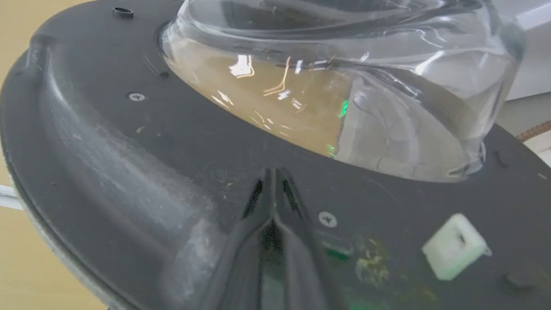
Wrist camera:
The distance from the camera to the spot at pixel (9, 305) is 38.0 in.
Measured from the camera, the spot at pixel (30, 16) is 36.5 in away.
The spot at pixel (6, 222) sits 39.1 in from the camera.
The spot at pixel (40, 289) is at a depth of 38.6 in.
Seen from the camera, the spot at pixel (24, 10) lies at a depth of 36.0 in.
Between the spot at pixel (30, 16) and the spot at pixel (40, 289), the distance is 38.3 in.
